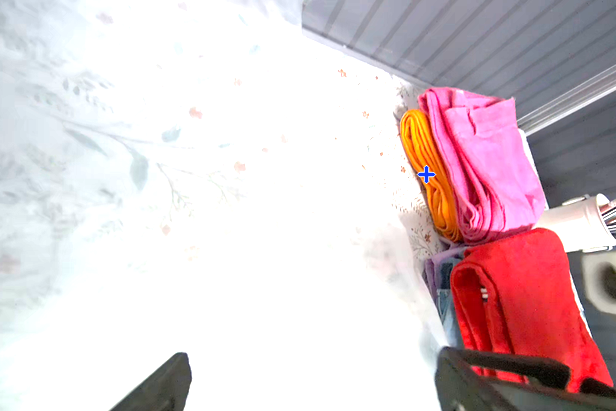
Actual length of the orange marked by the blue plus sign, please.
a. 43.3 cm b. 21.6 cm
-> b
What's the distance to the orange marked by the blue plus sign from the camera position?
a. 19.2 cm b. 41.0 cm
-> b
